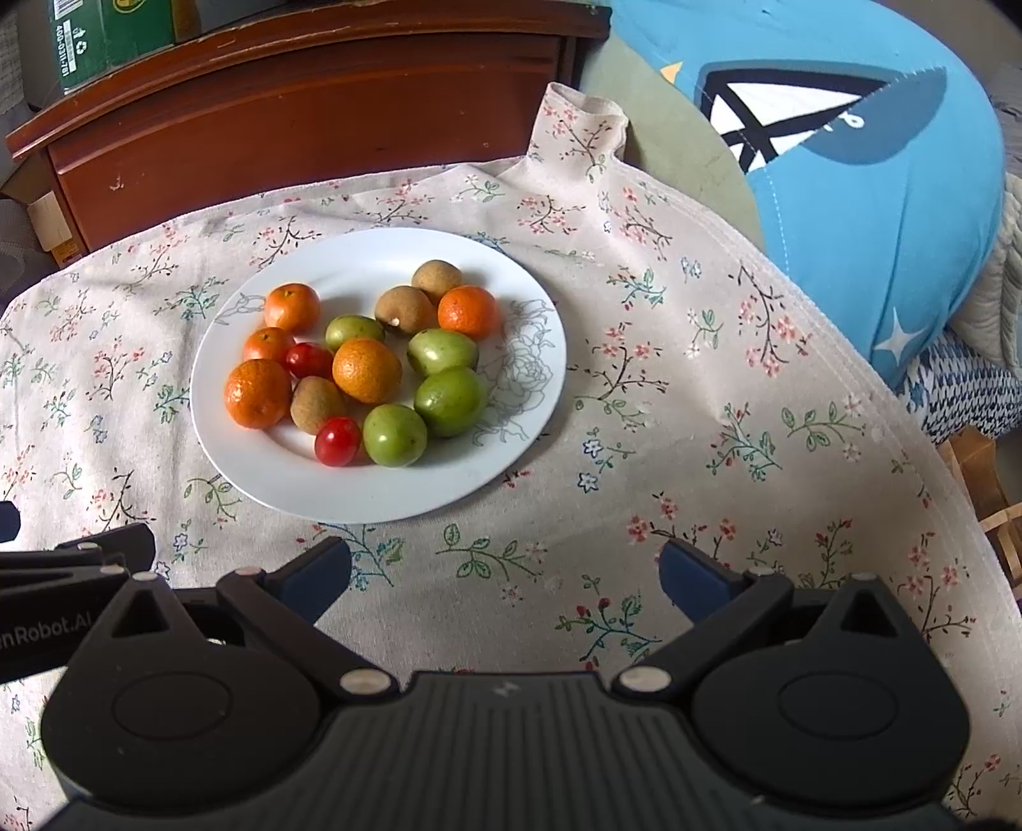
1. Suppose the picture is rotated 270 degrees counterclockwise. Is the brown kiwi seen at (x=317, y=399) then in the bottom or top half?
top
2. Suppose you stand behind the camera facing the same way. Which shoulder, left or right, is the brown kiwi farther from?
right
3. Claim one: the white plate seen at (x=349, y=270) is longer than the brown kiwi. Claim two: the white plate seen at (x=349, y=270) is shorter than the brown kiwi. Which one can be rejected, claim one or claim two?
claim two
